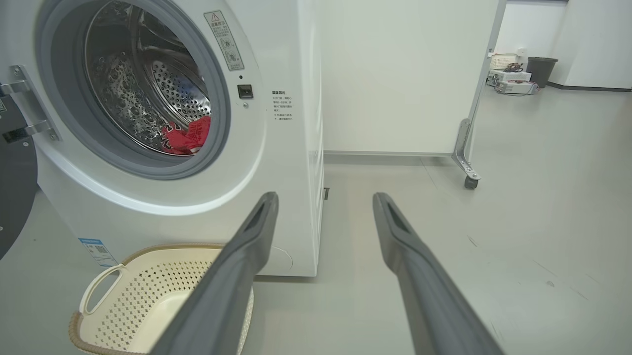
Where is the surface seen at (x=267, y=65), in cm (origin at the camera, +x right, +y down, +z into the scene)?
(-6.6, -15.0, 33.1)

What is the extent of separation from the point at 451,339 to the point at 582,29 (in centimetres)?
324.5

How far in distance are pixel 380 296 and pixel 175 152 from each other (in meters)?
0.558

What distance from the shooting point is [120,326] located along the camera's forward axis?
447mm

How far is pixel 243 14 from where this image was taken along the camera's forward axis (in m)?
0.301

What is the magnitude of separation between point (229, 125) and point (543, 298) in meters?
0.774

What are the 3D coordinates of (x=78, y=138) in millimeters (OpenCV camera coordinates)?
(-430, -67, 424)

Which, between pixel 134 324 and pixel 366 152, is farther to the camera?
pixel 366 152

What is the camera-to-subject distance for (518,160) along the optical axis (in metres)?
1.092

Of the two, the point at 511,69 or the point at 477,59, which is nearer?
the point at 477,59

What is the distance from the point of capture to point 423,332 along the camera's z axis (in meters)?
0.059

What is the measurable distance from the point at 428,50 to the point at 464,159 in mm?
469

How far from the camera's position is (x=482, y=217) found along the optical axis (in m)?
0.787

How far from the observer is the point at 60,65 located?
377mm

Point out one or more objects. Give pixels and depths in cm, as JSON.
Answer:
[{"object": "dark bin", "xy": [540, 71], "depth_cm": 219.1}]

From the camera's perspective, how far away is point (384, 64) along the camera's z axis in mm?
847

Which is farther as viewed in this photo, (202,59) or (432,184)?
(432,184)

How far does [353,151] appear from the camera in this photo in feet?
3.472
